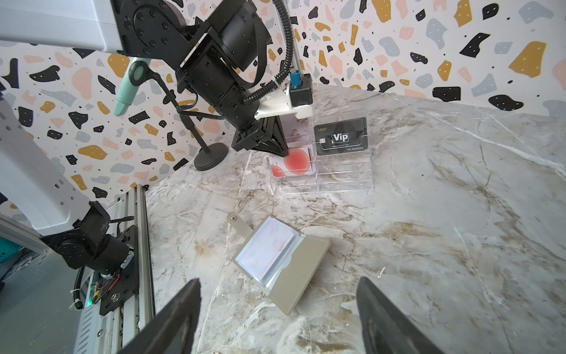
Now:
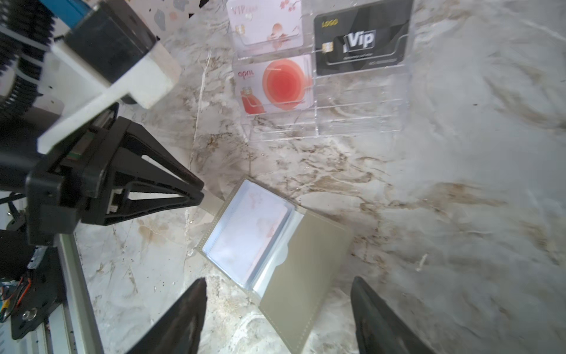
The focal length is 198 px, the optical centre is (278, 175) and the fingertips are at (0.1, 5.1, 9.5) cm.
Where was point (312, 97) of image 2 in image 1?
[315, 168]
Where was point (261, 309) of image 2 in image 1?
[270, 297]
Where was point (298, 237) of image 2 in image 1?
[298, 250]
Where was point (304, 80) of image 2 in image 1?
[309, 158]
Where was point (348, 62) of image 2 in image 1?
[335, 148]
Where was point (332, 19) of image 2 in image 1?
[323, 127]
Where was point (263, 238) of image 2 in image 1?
[276, 251]
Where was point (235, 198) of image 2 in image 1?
[260, 228]
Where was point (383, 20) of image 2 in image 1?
[351, 128]
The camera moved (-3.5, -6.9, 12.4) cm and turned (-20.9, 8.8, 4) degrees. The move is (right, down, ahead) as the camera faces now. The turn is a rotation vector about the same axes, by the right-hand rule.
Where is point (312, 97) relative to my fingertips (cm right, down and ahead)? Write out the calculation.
Match in image 1: (315, 168)
Lens distortion: small
With the camera's turn undone = (315, 168) rotated by (20.9, -8.8, -4) degrees = (282, 90)
Shift in x = 282 − 312 = -30 px
Pixels from centre = 282 − 278 = 4 px
Depth = (focal length × move right − pixels from centre × move ahead) / shift = (198 × (-3.5) − 4 × 12.4) / (-30) = (-693 − 49.6) / (-30) = -742.6 / (-30) = 24.8 cm
Right of the camera ≈ 4.3 cm
Down from the camera ≈ -9.1 cm
Offset = (right, down, depth) − fingertips = (4.3, -9.1, 24.8) − (0.1, 5.1, 9.5) = (4.2, -14.2, 15.3) cm
Would the fingertips close on that exact spot? no
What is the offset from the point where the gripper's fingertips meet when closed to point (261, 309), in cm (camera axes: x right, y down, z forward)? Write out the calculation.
Match in image 1: (270, 297)
Lens distortion: small
With the camera's turn undone = (270, 297) rotated by (20.9, -8.8, -4) degrees = (247, 215)
Shift in y = 215 − 309 = -94 px
Pixels from centre = 215 − 175 = 40 px
Depth = (focal length × move down − pixels from centre × move ahead) / shift = (198 × (-6.9) − 40 × 12.4) / (-94) = (-1366.2 − 496) / (-94) = -1862.2 / (-94) = 19.8 cm
Right of the camera ≈ -1.7 cm
Down from the camera ≈ 12.4 cm
Offset = (right, down, depth) − fingertips = (-1.7, 12.4, 19.8) − (0.1, 5.1, 9.5) = (-1.8, 7.3, 10.3) cm
Would the fingertips close on that exact spot? no
